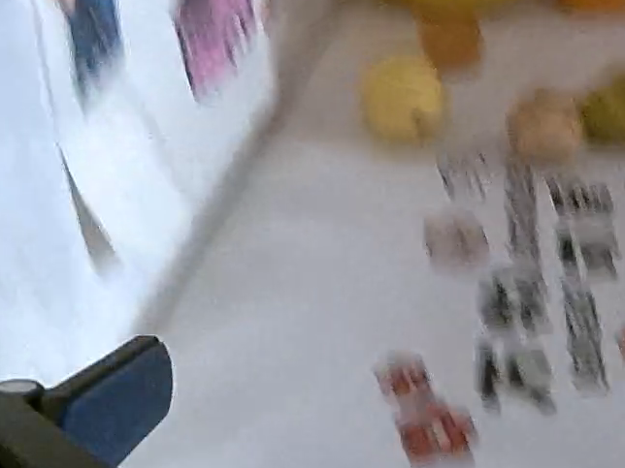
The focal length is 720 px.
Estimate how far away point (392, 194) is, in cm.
40.8
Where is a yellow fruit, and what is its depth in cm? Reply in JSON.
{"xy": [403, 98], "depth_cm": 42.4}
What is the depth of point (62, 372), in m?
0.243
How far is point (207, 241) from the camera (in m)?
0.365
